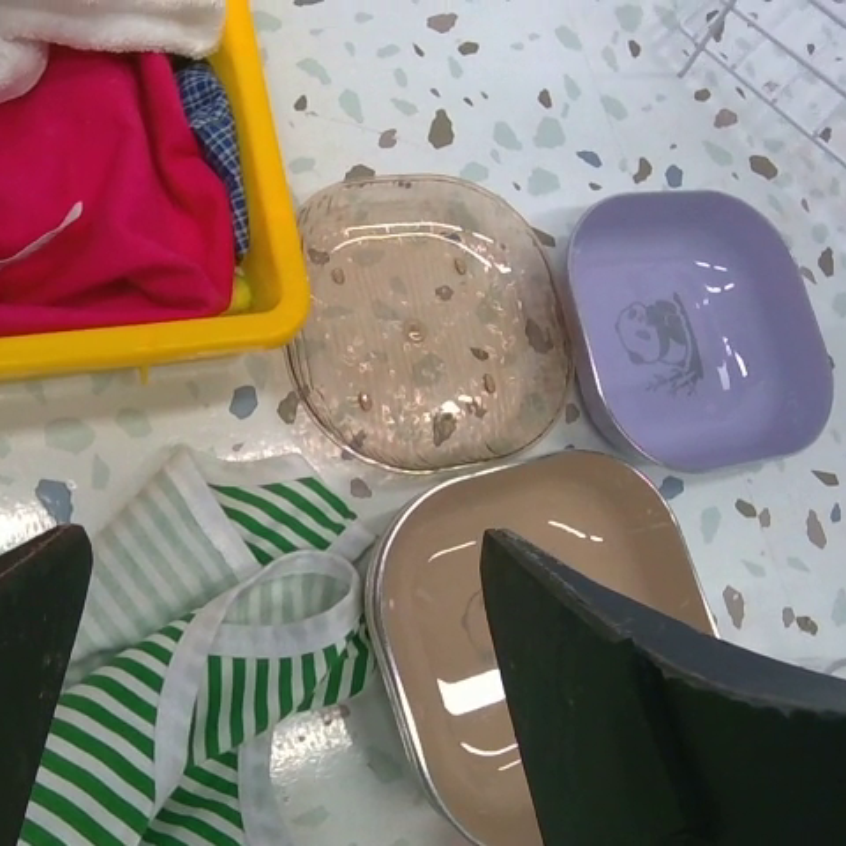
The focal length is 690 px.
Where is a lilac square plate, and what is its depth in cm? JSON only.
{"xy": [704, 365], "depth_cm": 37.5}
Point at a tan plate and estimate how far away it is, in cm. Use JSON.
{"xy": [429, 353], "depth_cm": 33.6}
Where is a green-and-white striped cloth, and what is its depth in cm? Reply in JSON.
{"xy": [210, 644], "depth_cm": 24.9}
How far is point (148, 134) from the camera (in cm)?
27.1
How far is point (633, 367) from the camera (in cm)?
36.3
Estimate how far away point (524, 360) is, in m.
0.35
